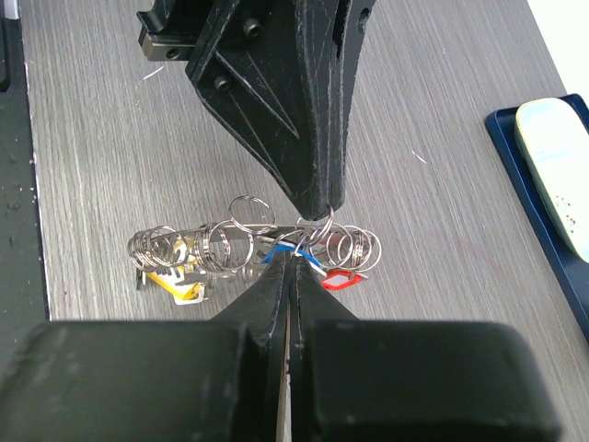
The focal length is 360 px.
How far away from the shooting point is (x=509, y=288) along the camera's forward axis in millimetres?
403

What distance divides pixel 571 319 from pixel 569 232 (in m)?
0.104

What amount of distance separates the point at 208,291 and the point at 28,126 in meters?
0.194

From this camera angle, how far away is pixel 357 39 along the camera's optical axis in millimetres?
142

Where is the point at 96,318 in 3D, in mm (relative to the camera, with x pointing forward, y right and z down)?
(263, -147, 72)

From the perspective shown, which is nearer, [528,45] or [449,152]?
[449,152]

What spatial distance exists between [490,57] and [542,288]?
32.4 cm

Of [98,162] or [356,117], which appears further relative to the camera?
[356,117]

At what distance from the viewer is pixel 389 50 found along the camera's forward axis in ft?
1.452

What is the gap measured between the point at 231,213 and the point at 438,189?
23.9cm

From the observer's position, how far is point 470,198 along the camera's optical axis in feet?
1.380

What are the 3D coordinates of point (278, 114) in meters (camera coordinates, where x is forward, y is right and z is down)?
(0.147, -0.007, -0.043)

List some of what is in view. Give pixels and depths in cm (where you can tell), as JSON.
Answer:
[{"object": "blue key", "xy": [284, 248]}, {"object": "red key", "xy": [339, 279]}, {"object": "yellow key", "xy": [180, 289], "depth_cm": 27.2}]

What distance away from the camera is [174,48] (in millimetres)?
146

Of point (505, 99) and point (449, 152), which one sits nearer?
point (449, 152)

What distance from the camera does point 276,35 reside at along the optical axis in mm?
133

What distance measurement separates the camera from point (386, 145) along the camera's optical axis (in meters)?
0.400

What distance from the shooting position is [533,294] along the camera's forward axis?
413 millimetres
